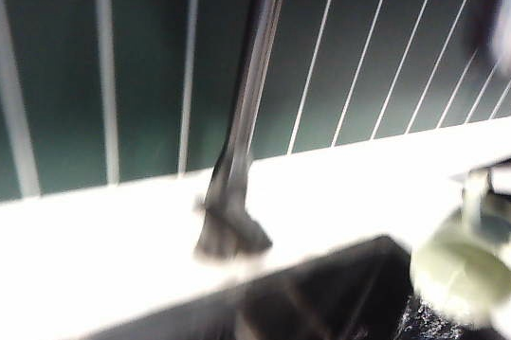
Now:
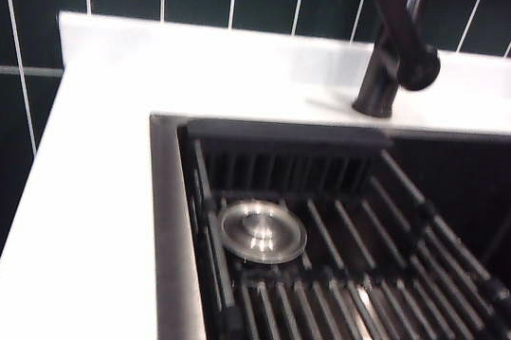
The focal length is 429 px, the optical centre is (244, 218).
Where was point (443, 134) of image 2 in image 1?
[289, 268]
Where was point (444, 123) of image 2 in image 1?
[288, 241]
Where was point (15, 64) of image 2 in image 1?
out of view
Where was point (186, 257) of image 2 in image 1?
out of view
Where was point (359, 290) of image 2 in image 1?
out of view
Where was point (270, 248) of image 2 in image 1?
out of view
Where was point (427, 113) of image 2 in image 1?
[270, 226]
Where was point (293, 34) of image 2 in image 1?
[114, 181]
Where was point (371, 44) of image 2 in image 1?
[206, 171]
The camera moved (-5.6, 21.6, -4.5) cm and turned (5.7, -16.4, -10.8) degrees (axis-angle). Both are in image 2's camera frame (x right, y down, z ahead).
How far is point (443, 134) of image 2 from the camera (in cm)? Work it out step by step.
In image 1: (289, 268)
Lens distortion: small
Without the rotation = (289, 268) rotated by (-5.7, 16.4, 10.8) degrees = (406, 338)
Parallax in y = 338 - 134 = 204 px
Pixels from centre = 338 - 218 = 120 px
Depth = (focal length · move down - pixels from centre · move ahead) / parallax = (429 · 21.6 - 120 · (-4.5)) / 204 = (9266.4 - (-540)) / 204 = 9806.4 / 204 = 48.1 cm
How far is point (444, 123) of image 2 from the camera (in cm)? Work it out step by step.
In image 1: (288, 241)
Lens distortion: small
Without the rotation = (288, 241) rotated by (-5.7, 16.4, 10.8) degrees = (410, 308)
Parallax in y = 308 - 123 = 185 px
Pixels from centre = 308 - 218 = 90 px
Depth = (focal length · move down - pixels from centre · move ahead) / parallax = (429 · 21.6 - 90 · (-4.5)) / 185 = (9266.4 - (-405)) / 185 = 9671.4 / 185 = 52.3 cm
